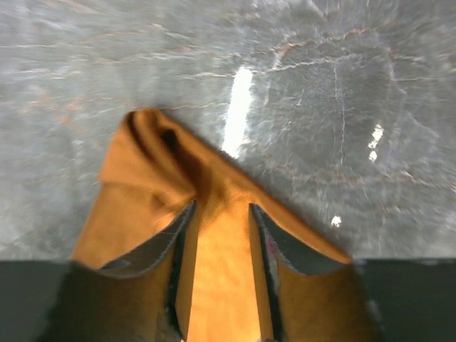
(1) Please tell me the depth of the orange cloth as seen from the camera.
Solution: Approximately 17.7 centimetres.
